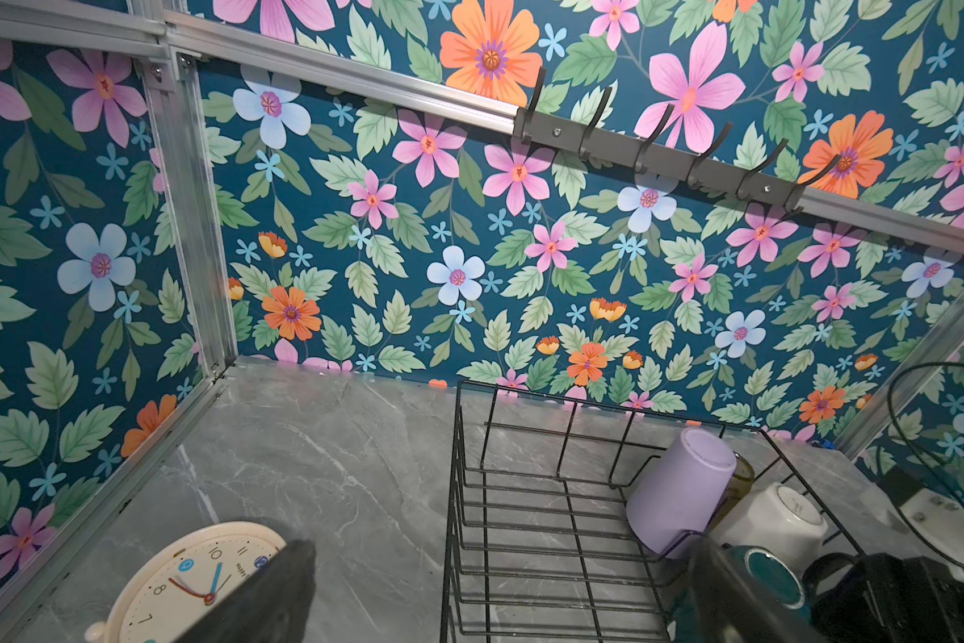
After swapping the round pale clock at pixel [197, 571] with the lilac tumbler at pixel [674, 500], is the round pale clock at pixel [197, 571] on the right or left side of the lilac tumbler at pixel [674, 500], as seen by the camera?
Right.
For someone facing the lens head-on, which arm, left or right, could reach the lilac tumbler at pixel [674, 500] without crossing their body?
Left.
